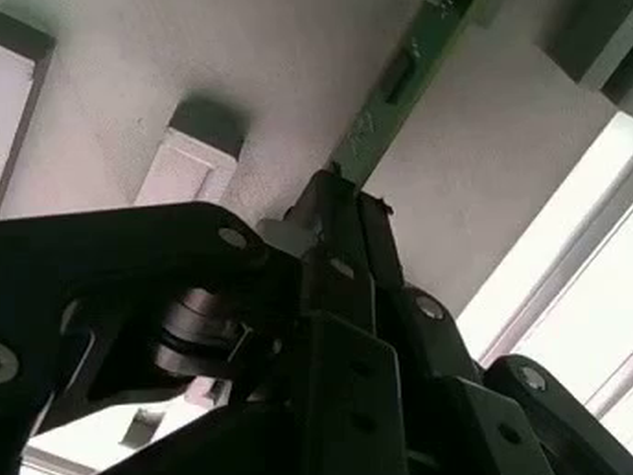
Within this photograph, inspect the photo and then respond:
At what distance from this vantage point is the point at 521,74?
165mm

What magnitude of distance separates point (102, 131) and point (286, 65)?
0.151 ft

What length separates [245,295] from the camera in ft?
0.39

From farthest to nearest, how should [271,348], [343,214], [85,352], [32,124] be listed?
[32,124]
[343,214]
[271,348]
[85,352]

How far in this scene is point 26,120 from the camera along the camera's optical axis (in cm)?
16.5

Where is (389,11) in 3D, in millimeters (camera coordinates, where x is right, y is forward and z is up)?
(15, 158, 48)

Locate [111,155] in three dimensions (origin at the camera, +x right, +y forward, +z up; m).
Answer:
(-0.049, 0.173, 0.019)

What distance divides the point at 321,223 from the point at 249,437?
64mm

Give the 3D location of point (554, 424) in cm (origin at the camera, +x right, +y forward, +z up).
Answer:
(3.8, 11.5, -3.0)

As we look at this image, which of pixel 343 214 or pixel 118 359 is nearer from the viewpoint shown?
pixel 118 359

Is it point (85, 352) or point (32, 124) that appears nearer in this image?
point (85, 352)

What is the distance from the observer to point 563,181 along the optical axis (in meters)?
0.18

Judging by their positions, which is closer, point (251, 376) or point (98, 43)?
point (251, 376)

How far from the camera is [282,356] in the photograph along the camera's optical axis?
104mm

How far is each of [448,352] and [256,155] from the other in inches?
2.97

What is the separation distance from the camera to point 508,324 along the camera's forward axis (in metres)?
0.21

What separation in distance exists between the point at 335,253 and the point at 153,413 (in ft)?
0.41

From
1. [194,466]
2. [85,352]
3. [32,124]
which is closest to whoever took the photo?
[194,466]

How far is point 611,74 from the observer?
0.14 meters

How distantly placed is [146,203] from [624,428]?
6.35 inches

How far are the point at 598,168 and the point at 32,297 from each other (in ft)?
0.48

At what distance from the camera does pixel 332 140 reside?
172mm

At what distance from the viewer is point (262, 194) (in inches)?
7.04
